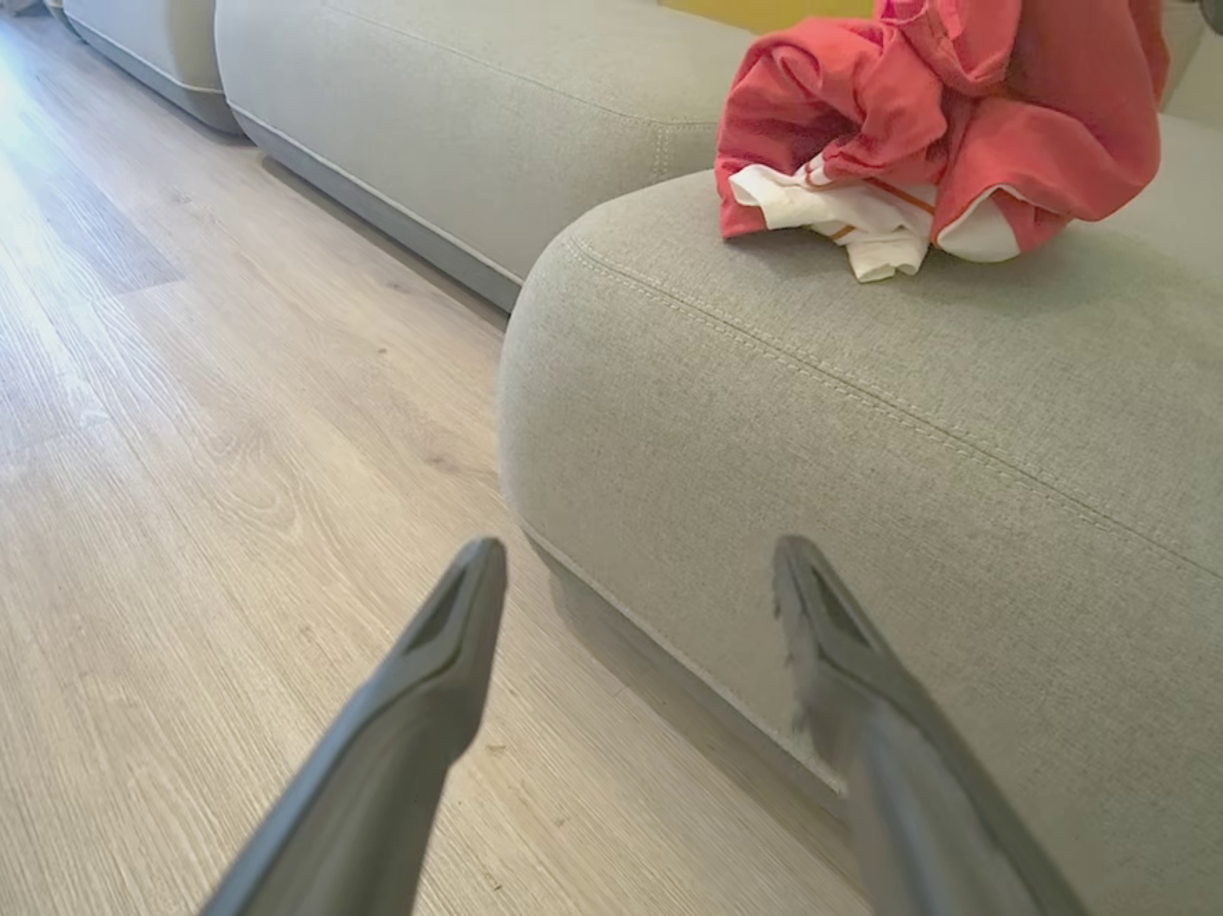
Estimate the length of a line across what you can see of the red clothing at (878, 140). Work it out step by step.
Real size ≈ 21.4 cm
Edges: (717, 140), (1160, 140)
Size in pixels = 1160 - 717 = 443 px
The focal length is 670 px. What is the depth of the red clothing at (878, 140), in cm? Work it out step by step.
Distance from the camera = focal length * real size / size in pixels = 670 * 21.4 / 443 = 32.4 cm
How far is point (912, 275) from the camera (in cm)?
34.9
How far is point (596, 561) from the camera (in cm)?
46.8
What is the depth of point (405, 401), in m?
0.818
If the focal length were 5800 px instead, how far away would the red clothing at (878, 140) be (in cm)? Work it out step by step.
Distance from the camera = focal length * real size / size in pixels = 5800 * 21.4 / 443 = 280.2 cm
